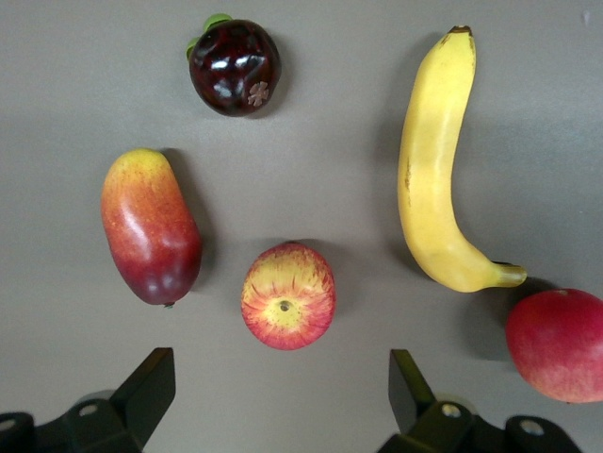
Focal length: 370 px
Prompt: Would moving the banana at <435, 170> a bit to the left, as the camera sees it, bring it sideways closer to the red-yellow mango at <151, 226>? Format: JSON
Response: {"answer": "yes"}

Prompt: If you cropped inward from the right edge of this photo, which would be cut off first, the red-yellow mango at <151, 226> or the apple at <288, 295>? Format: JSON
Response: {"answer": "the apple"}

Prompt: If the gripper moved sideways into the banana at <435, 170>, which side of the gripper, right or left, would trail behind the contact, as the camera sees it? Format: JSON
Response: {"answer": "left"}

